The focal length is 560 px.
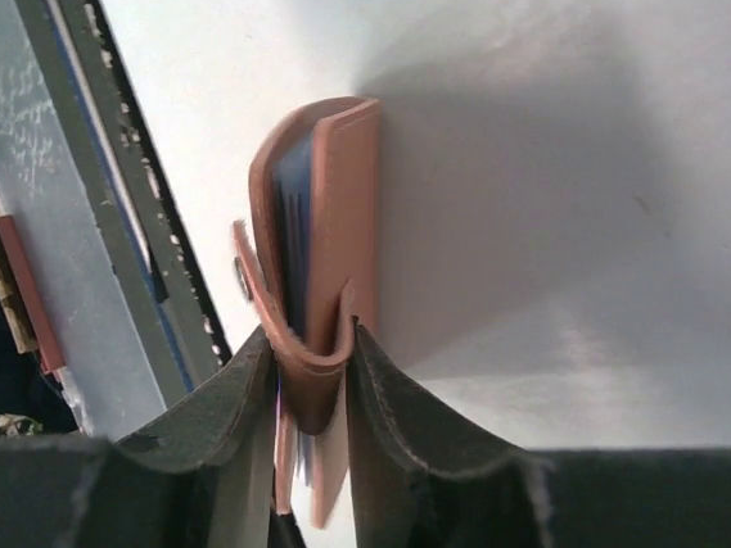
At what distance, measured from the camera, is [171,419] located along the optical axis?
3.26 inches

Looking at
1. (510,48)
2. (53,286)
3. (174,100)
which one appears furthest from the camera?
(53,286)

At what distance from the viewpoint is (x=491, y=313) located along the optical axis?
0.530 feet

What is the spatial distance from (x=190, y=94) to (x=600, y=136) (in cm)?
18.8

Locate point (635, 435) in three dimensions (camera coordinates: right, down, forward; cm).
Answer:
(6.6, 4.0, 14.1)

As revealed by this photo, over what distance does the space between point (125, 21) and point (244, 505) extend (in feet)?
0.904

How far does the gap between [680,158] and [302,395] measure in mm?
93

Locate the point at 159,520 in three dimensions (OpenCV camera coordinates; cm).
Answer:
(-1.8, 2.1, 4.6)

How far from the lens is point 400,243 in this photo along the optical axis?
17.9 cm

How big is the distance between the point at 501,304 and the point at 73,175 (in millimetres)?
369

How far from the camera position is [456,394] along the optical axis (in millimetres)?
182

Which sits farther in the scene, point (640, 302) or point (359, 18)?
point (359, 18)

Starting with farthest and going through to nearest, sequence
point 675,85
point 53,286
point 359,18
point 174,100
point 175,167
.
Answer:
point 53,286, point 175,167, point 174,100, point 359,18, point 675,85

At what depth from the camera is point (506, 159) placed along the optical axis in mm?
143

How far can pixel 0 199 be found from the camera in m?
0.670

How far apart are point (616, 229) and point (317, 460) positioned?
0.090 metres

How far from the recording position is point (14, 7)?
389 millimetres

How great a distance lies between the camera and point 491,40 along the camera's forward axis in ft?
0.446

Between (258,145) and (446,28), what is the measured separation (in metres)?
0.101

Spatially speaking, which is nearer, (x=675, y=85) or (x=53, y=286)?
(x=675, y=85)

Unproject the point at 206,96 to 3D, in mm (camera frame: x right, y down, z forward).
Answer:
(-70, -78, 239)

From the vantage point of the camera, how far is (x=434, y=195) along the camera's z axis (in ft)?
0.536
